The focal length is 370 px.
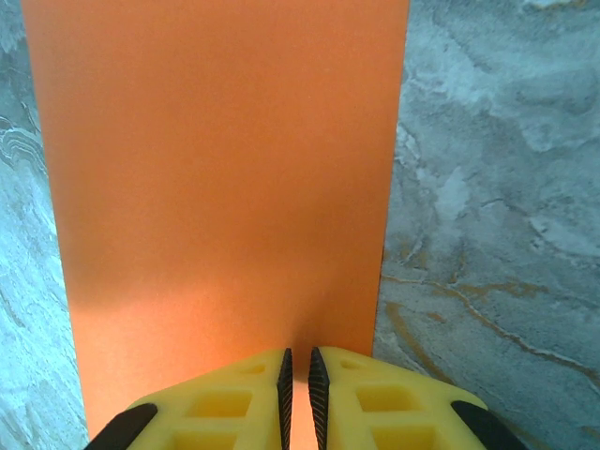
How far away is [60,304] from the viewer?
169 mm

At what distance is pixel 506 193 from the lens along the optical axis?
0.211 ft

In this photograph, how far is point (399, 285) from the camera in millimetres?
78

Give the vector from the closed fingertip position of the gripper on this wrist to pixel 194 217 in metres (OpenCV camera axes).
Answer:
(-0.031, -0.038, 0.008)

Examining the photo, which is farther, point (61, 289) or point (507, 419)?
point (61, 289)

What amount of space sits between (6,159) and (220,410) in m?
0.173

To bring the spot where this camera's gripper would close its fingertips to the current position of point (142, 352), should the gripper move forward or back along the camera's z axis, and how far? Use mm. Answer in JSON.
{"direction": "forward", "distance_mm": 29}

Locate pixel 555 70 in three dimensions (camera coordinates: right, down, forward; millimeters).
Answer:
(40, -25, 57)

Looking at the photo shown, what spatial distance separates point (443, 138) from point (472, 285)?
0.029 metres

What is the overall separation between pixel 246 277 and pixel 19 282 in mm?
165

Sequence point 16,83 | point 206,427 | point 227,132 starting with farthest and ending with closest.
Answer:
point 16,83 > point 227,132 > point 206,427

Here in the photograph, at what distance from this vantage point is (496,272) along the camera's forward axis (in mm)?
68

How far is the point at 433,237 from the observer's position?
0.073 metres

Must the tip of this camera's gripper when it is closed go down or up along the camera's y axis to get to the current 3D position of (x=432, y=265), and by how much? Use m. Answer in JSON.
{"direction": "up", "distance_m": 0.027}

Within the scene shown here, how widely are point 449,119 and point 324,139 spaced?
2.5 centimetres

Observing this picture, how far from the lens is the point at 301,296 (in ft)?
0.294

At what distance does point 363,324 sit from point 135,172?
0.262 feet

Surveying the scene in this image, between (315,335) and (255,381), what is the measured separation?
0.075ft

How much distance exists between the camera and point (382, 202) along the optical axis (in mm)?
76

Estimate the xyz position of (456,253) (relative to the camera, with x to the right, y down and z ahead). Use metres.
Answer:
(0.030, 0.005, 0.071)

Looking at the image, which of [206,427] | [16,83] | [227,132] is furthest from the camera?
[16,83]

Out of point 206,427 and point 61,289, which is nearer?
point 206,427

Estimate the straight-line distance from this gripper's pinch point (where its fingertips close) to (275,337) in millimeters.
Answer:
10

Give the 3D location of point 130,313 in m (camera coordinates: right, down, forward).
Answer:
(-0.058, 0.030, 0.123)

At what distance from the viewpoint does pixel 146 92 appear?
0.331 ft

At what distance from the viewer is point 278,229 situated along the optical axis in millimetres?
89

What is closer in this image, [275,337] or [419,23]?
[419,23]
